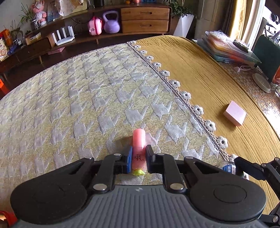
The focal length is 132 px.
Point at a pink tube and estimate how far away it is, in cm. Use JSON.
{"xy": [138, 150], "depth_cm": 13.9}
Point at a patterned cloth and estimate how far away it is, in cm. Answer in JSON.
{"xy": [87, 98], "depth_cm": 22.3}
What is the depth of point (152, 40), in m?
0.348
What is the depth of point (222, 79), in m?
0.257
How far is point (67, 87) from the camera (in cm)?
24.1
